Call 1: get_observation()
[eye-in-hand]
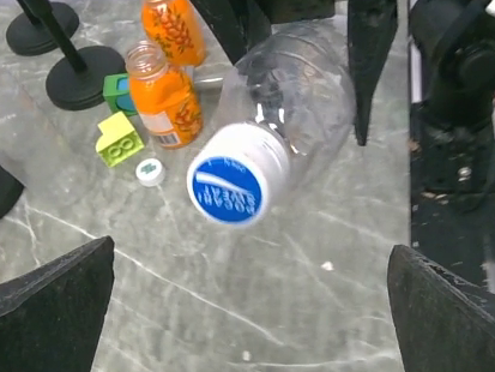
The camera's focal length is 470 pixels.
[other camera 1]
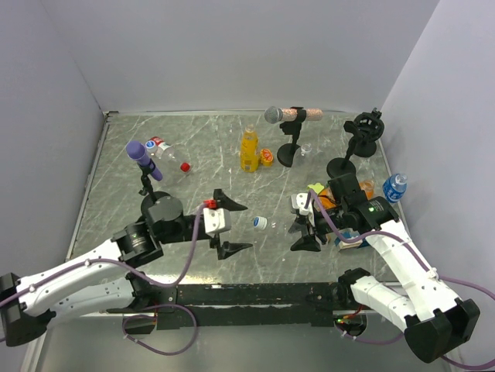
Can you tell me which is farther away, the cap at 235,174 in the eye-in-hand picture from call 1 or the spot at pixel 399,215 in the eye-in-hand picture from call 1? The spot at pixel 399,215 in the eye-in-hand picture from call 1.
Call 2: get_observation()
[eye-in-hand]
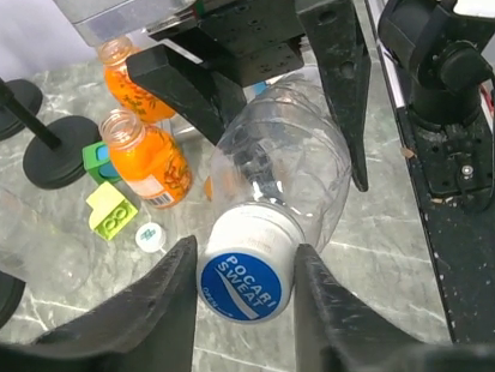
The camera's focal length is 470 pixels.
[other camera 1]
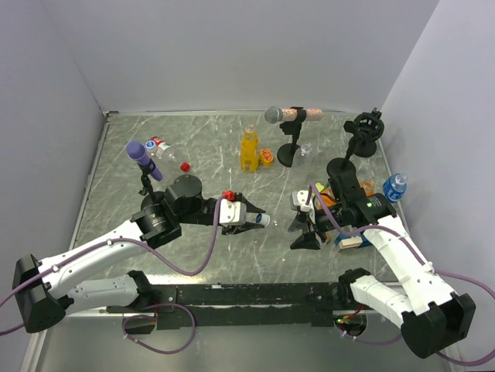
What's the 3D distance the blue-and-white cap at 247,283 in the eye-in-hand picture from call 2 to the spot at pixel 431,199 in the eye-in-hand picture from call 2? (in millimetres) 343 mm.
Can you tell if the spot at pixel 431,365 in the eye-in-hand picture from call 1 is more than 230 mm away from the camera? No.
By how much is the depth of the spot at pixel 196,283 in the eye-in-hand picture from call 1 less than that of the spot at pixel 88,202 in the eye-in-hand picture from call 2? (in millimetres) 82 mm.
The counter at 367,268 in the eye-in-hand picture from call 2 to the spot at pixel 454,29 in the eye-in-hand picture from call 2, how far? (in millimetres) 211 mm.
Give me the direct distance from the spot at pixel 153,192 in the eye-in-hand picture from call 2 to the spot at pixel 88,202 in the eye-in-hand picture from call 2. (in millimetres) 82 mm.
